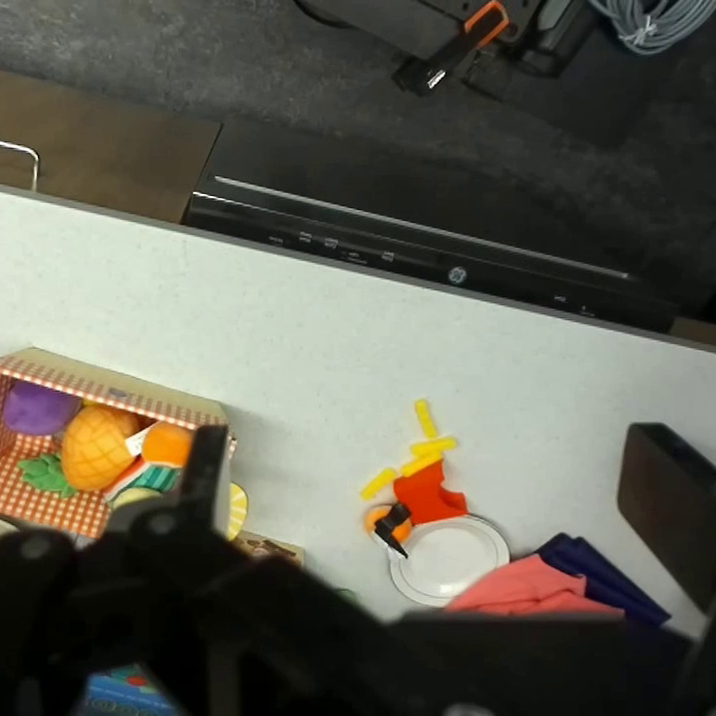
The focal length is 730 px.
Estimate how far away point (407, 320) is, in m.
0.805
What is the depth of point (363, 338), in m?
0.815
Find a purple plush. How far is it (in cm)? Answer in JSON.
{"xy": [40, 409], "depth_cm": 77.9}
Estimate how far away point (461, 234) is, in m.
0.939
